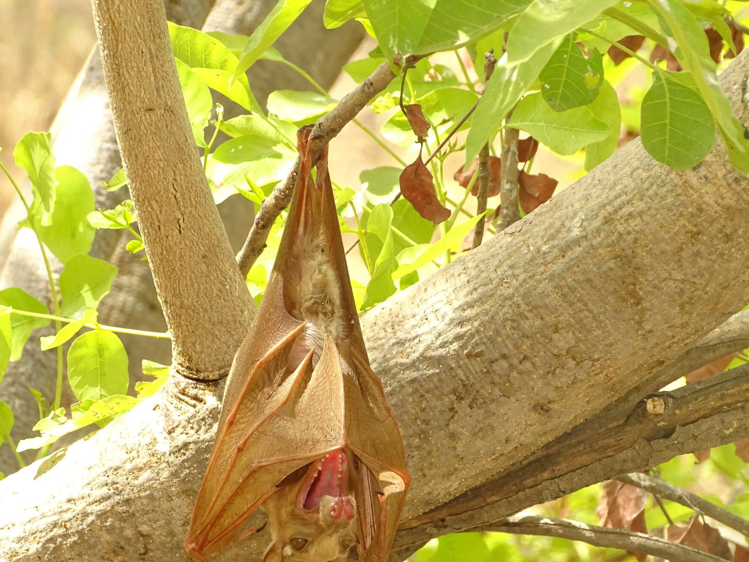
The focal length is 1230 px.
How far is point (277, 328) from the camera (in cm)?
53.9
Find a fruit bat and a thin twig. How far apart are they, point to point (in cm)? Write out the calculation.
Fruit bat: pixel (304, 412), depth ≈ 51.8 cm
Thin twig: pixel (319, 145), depth ≈ 51.6 cm
Difference across the image ≈ 11.3 cm
Depth difference = 51.8 - 51.6 = 0.2 cm
Straight-line distance = √(difference across the image² + depth difference²) = √(11.3² + 0.2²) = 11.3 cm
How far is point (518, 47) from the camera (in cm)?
35.0
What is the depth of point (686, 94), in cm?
43.2
